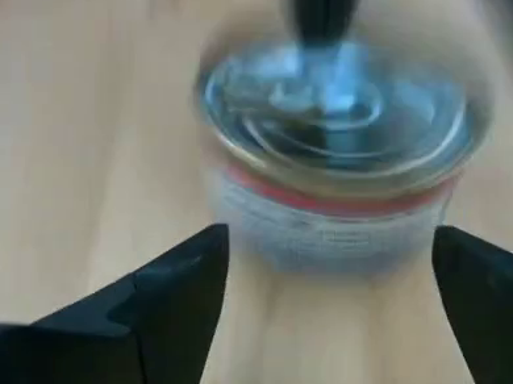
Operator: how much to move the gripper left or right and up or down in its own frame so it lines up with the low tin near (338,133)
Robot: 0.006 m right and 0.022 m up
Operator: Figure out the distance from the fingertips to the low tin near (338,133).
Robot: 0.042 m
